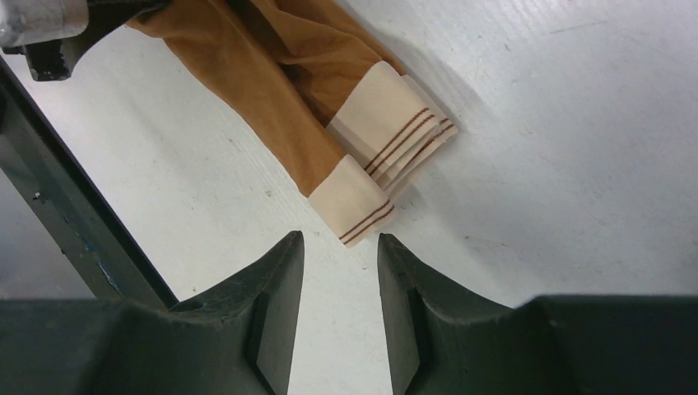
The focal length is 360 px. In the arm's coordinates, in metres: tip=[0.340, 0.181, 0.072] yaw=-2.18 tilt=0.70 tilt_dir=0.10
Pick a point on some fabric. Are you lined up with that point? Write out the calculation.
Fabric: at (352, 127)
Where the gripper would land if lowered straight down: (369, 215)
Offset right in the image ≈ -0.014 m
Offset up in the image ≈ 0.040 m
Image right, in the arm's axes = (cos(yaw), sin(yaw)) = (cos(-2.18), sin(-2.18)) = (-0.572, -0.820)
Image up, in the arm's axes = (-sin(yaw), cos(yaw)) = (0.820, -0.572)
Move = offset right * image right + offset up * image up = -0.014 * (-0.572, -0.820) + 0.040 * (0.820, -0.572) = (0.041, -0.011) m
Target = tip + move = (0.340, 0.181) + (0.041, -0.011) = (0.381, 0.170) m
Distance to move = sqrt(0.041^2 + (-0.011)^2) = 0.042 m
Lined up (within 0.02 m)? 0.042 >= 0.02, so no
